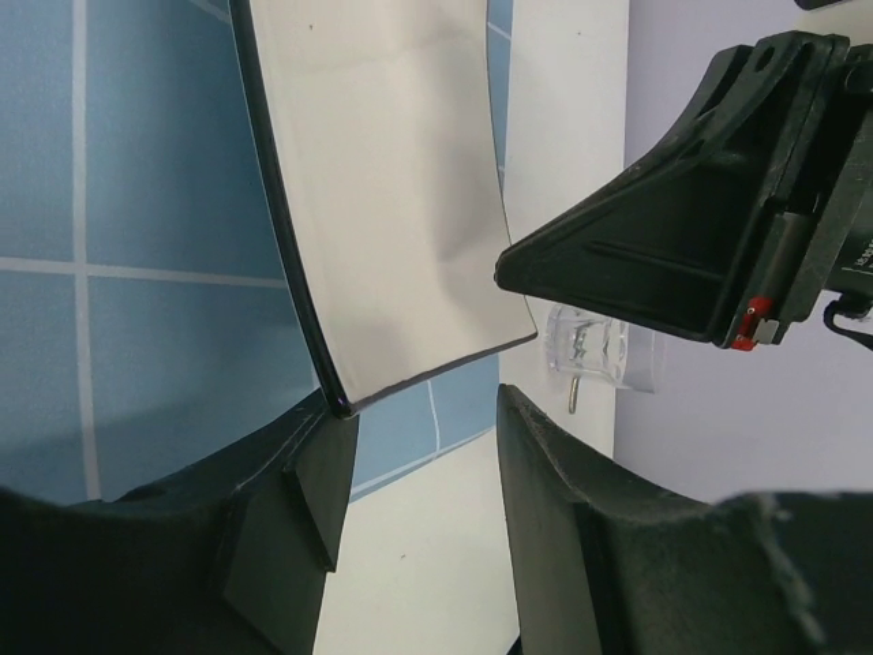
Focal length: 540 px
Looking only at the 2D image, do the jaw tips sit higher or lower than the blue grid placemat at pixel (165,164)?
lower
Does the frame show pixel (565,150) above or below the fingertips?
above
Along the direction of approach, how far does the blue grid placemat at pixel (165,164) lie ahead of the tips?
~4.6 cm
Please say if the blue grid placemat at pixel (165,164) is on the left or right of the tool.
left
